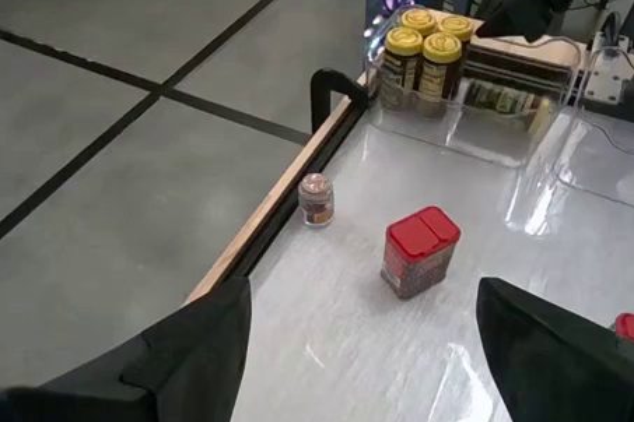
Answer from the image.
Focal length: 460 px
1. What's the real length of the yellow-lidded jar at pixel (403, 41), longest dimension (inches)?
4.3 in
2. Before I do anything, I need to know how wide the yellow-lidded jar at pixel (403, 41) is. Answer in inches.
2.0 in
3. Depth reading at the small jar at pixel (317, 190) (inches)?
20.2 in
